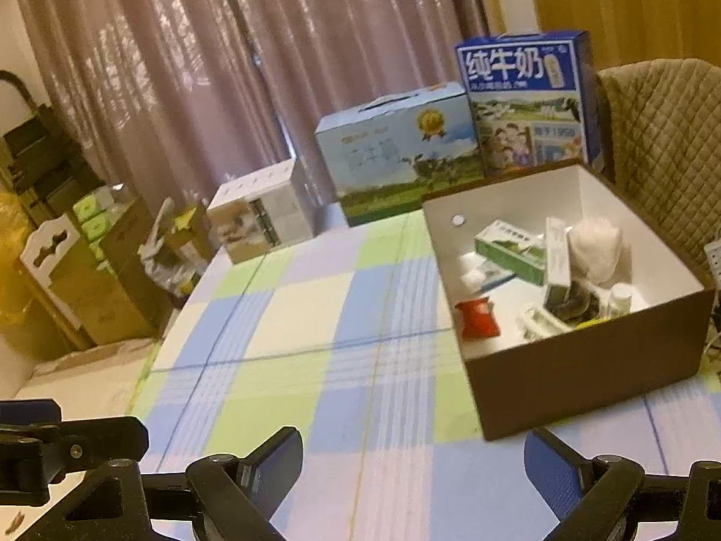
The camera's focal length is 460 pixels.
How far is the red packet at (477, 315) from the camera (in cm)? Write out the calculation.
Physical size ≈ 5.6 cm
Opposite edges: (473, 297), (482, 339)
Size in pixels = √((482 - 473)² + (339 - 297)²) = 43 px
Depth = focal length · physical size / size in pixels = 460 · 5.6 / 43 = 59.9 cm
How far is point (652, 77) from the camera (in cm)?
70.2
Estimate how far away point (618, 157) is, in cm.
79.5
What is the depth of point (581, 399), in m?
0.414
